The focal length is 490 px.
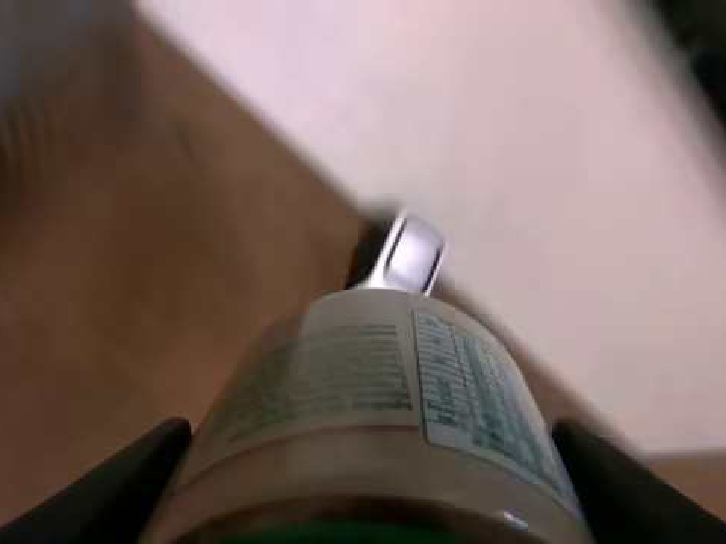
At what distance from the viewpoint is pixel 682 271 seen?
0.641m

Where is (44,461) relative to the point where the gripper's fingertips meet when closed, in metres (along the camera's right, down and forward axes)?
(-0.238, 0.109, 0.270)

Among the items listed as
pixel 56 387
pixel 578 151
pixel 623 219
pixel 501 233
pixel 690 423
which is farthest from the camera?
pixel 690 423

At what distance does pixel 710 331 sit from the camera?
0.729m

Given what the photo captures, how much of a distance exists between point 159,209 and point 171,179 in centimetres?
3.9

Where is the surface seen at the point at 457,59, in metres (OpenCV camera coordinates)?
(0.092, -0.208, 0.479)

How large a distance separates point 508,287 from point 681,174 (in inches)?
10.83

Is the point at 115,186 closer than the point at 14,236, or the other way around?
the point at 14,236

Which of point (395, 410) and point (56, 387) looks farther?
point (56, 387)

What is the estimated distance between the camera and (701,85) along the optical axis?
1.484ft

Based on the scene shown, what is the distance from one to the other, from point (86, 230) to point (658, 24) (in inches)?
20.90

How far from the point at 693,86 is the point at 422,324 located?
1.651ft

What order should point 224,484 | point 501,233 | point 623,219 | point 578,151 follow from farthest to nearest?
point 501,233
point 623,219
point 578,151
point 224,484

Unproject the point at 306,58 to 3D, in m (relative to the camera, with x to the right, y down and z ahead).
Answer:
(-0.060, -0.225, 0.515)

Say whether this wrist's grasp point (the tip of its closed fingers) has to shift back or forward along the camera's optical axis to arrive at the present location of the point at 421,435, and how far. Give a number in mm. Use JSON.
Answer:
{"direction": "back", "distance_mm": 29}

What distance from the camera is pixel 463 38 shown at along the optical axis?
462 mm

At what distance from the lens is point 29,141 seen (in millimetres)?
427

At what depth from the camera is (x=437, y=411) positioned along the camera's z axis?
71 millimetres

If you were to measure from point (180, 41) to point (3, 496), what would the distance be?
18.07 inches

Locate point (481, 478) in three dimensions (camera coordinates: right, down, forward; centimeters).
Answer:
(1.5, 2.7, 6.4)

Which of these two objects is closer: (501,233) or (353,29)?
(353,29)

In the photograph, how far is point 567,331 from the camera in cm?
79.4

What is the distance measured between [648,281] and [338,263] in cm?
42.5

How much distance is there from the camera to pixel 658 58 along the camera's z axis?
43.9 cm

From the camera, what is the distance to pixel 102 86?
489 millimetres

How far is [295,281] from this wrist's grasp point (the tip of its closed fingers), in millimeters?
490

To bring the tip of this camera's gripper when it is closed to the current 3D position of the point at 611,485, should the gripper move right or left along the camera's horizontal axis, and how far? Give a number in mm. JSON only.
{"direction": "right", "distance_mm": 36}
